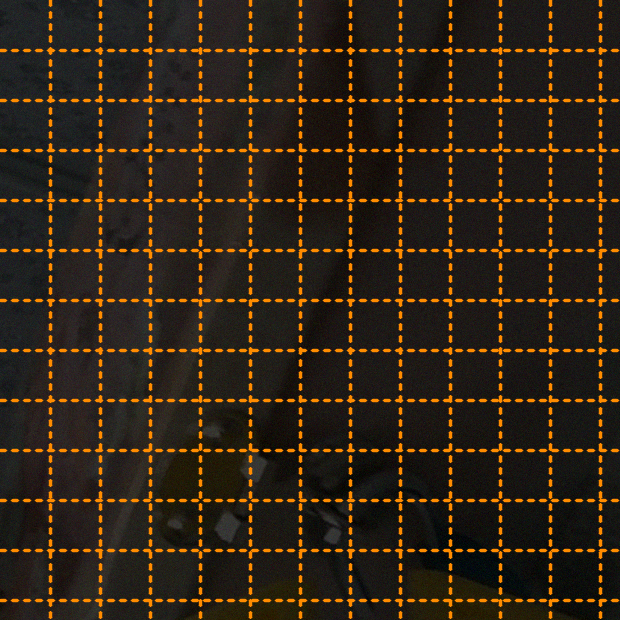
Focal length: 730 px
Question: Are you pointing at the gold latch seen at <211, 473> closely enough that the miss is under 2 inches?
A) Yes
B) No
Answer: A)

